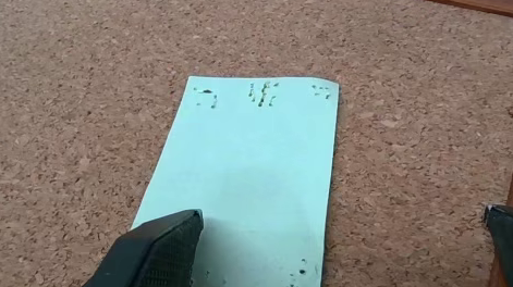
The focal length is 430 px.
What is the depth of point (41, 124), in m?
0.133
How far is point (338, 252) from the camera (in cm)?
10.4
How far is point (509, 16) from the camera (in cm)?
14.6
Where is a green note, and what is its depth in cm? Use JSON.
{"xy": [248, 192], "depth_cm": 11.4}
